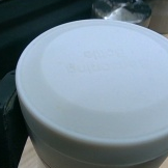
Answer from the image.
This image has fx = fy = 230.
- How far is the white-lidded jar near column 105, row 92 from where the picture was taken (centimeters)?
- 7.5cm
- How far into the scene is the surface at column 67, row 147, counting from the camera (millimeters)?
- 68mm
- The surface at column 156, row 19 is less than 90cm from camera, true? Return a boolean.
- true
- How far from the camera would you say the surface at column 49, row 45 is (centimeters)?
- 8.9cm
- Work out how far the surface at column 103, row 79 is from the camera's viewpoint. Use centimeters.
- 7.9cm
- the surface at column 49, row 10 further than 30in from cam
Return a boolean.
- false
